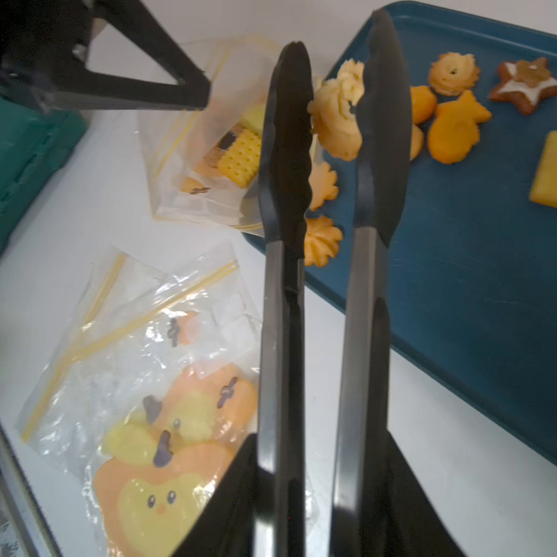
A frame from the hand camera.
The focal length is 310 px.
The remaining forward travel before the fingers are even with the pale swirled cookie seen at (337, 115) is 6 cm.
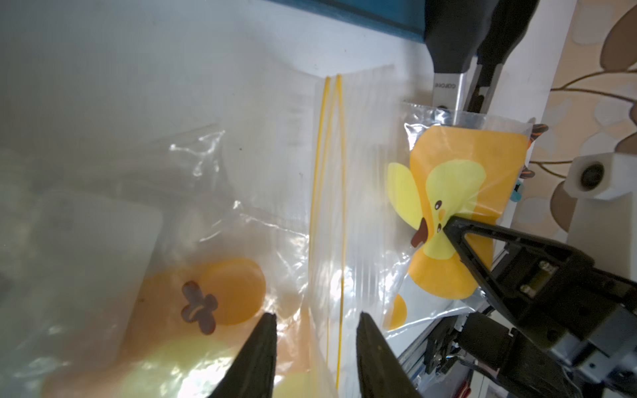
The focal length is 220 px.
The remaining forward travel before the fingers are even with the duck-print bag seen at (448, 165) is 9 cm.
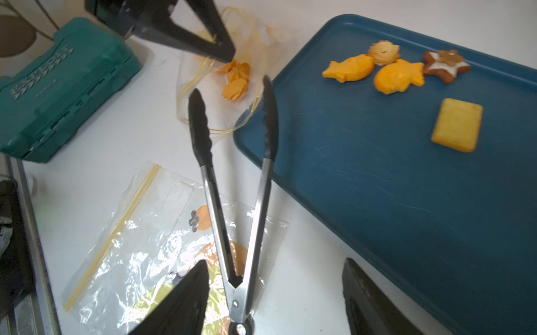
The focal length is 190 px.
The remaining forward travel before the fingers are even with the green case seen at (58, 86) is 27 cm.
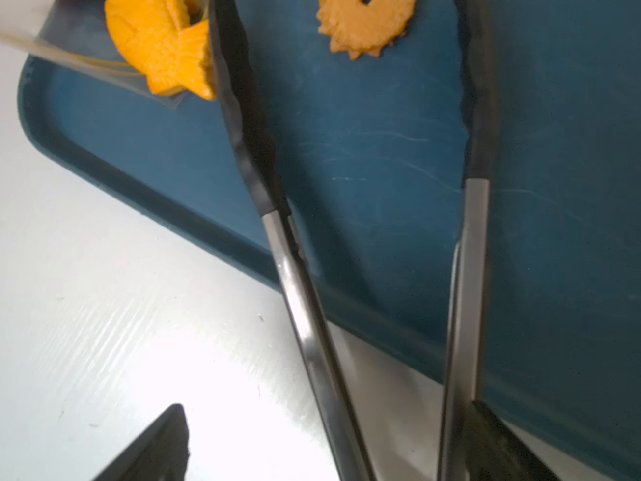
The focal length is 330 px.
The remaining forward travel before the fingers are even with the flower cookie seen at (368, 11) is 10 cm.
